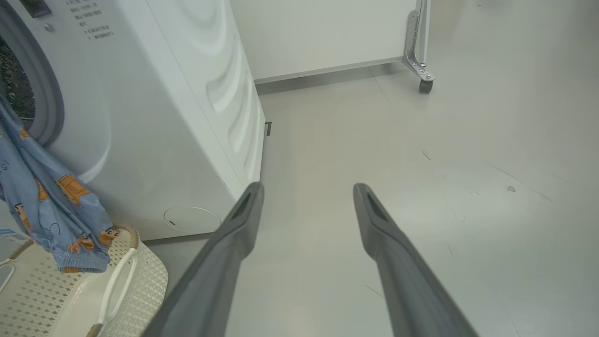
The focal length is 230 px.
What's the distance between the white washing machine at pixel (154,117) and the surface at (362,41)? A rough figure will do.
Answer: 81 centimeters
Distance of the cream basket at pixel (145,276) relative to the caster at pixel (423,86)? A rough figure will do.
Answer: 99 centimeters
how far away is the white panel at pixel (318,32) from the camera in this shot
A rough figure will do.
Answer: 82 centimeters
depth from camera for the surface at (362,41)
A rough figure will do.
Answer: 85 centimeters
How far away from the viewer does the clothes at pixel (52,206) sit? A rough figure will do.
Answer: 34 centimeters
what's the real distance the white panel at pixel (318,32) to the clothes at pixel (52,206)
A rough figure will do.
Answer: 85 centimeters
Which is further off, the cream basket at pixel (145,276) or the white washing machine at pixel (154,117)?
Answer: the cream basket
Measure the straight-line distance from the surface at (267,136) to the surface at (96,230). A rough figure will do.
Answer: 52 centimeters
